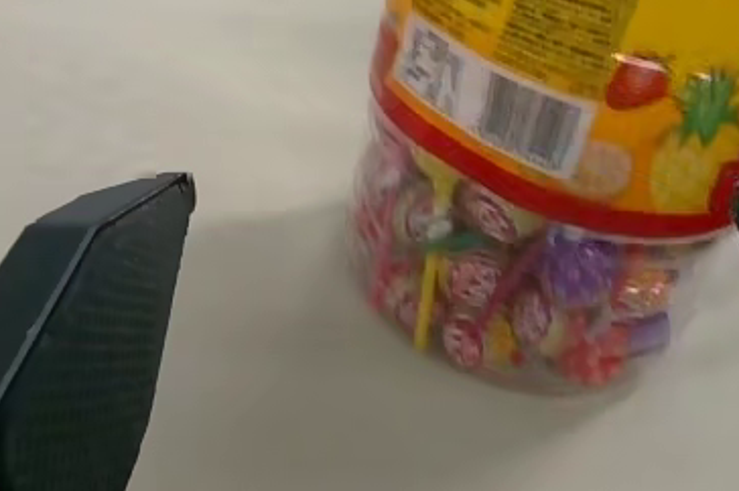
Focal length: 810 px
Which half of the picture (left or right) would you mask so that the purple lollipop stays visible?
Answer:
left
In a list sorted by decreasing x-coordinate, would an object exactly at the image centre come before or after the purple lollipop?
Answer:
after
